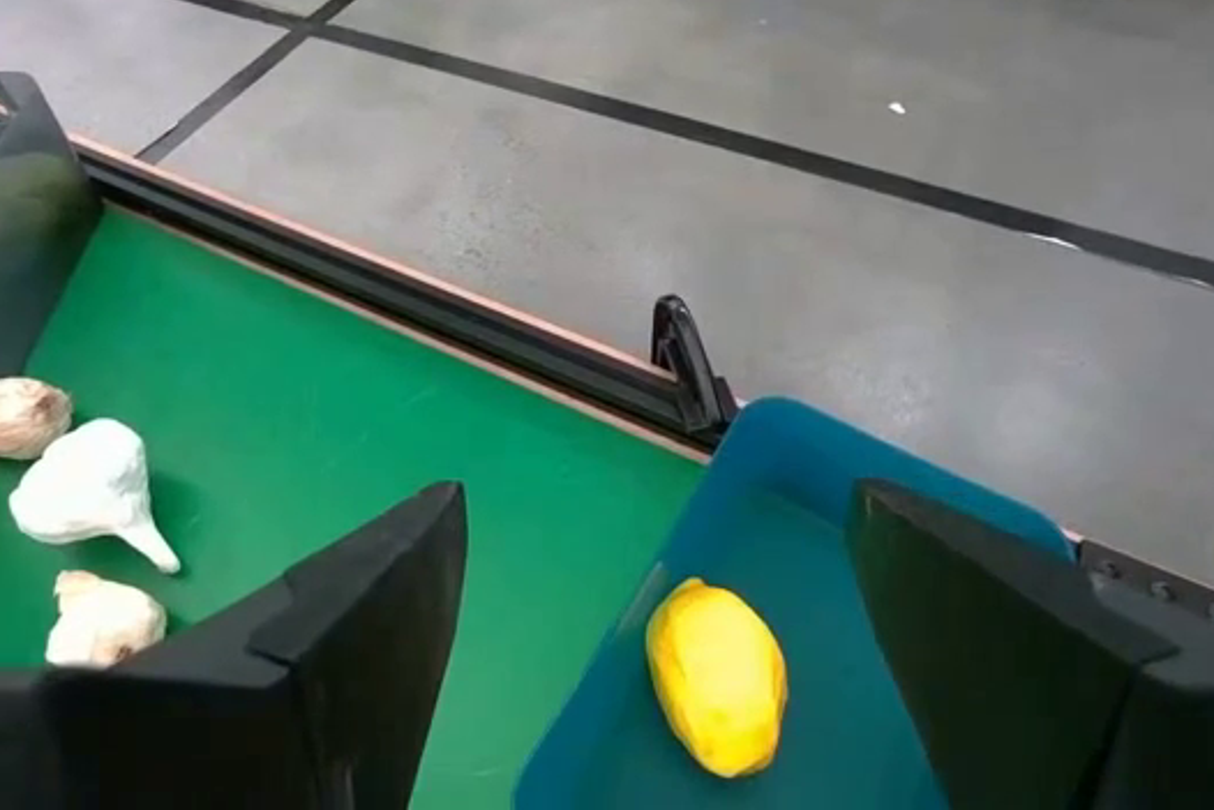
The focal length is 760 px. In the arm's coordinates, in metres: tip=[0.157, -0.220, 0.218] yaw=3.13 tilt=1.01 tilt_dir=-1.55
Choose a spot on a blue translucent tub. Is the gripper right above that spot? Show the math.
Blue translucent tub: pixel (811, 559)
Where the gripper would land: (636, 794)
Error right in the image ≈ 0.082 m
Error up in the image ≈ 0.091 m
Image right, in the arm's axes = (cos(yaw), sin(yaw)) = (cos(3.13), sin(3.13)) = (-1.000, 0.012)
Image up, in the arm's axes = (-sin(yaw), cos(yaw)) = (-0.012, -1.000)
Move = error right * image right + error up * image up = 0.082 * (-1.000, 0.012) + 0.091 * (-0.012, -1.000) = (-0.083, -0.090) m
New position = tip + move = (0.157, -0.220) + (-0.083, -0.090) = (0.074, -0.310) m
Length of the move = sqrt((-0.083)^2 + (-0.090)^2) = 0.122 m
Lined up (within 0.02 m)? 0.122 >= 0.02, so no
